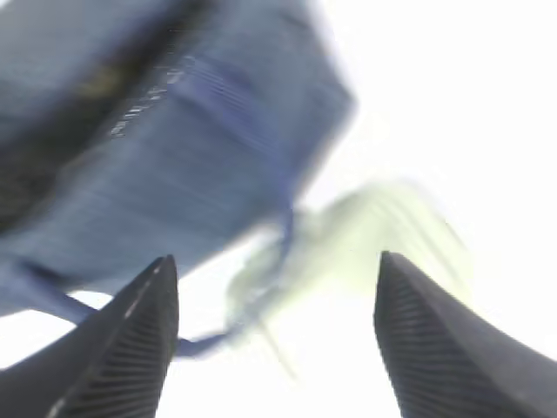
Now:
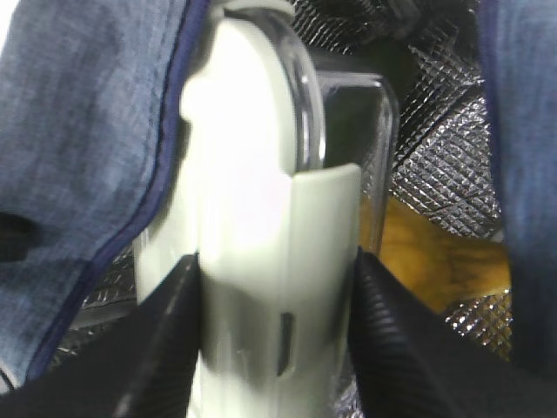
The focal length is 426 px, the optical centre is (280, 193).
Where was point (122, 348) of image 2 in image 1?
on the gripper
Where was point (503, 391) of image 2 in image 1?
on the gripper
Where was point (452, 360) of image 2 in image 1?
on the gripper
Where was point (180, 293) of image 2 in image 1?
on the gripper
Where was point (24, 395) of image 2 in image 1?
on the gripper
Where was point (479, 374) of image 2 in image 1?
on the gripper
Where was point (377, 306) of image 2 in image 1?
on the gripper
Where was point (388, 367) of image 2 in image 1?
on the gripper
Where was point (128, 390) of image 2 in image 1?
on the gripper
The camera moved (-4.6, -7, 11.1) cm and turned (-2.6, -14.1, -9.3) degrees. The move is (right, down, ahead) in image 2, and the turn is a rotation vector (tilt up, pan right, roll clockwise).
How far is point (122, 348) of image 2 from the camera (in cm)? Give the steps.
Same point in image 1: it moves with the camera, so can't triangulate
Depth by eye ~ 7.4 cm
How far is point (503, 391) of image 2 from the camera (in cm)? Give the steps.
Same point in image 1: it moves with the camera, so can't triangulate
Depth by eye ~ 6.1 cm
